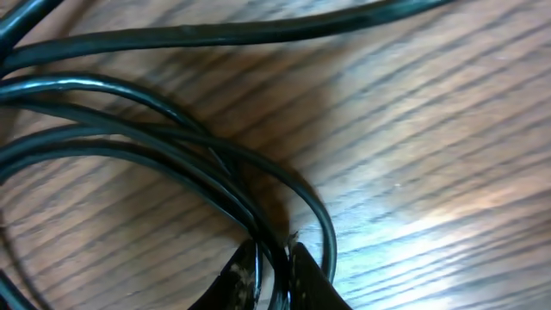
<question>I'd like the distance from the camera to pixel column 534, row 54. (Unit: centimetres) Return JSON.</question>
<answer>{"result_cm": 8.5}</answer>
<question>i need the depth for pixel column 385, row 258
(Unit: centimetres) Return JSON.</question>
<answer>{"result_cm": 10.6}</answer>
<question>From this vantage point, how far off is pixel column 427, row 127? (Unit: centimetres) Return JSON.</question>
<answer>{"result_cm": 9.2}</answer>
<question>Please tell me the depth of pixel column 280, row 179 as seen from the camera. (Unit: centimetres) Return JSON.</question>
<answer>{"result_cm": 9.5}</answer>
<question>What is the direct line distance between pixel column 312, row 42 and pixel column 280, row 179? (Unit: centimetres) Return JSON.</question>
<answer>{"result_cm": 4.4}</answer>
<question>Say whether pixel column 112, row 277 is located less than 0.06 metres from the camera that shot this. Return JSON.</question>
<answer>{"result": false}</answer>
